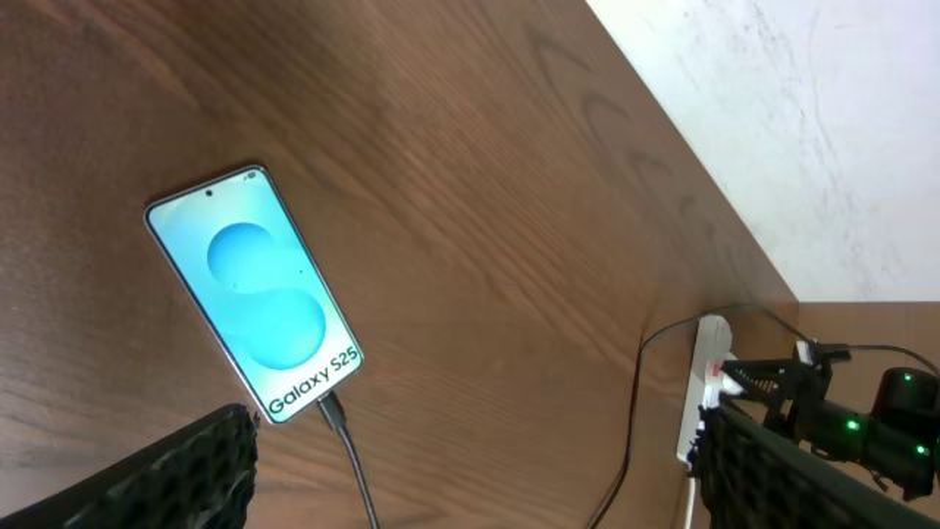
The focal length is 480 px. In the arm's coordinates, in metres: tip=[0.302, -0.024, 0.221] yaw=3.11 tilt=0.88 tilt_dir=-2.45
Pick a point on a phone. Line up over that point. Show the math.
Phone: pixel (223, 229)
Where the gripper would land: (193, 347)
Gap right in the image ≈ 0.010 m
Gap up in the image ≈ 0.065 m
Image right, in the arm's axes = (cos(yaw), sin(yaw)) = (cos(3.11), sin(3.11)) = (-1.000, 0.032)
Image up, in the arm's axes = (-sin(yaw), cos(yaw)) = (-0.032, -1.000)
Move = gap right × image right + gap up × image up = 0.010 × (-1.000, 0.032) + 0.065 × (-0.032, -1.000) = (-0.012, -0.065) m
New position = tip + move = (0.302, -0.024) + (-0.012, -0.065) = (0.290, -0.089) m
Length of the move = √((-0.012)² + (-0.065)²) = 0.066 m
Lined up before the move (within 0.02 m)? 0.066 ≥ 0.02, so no
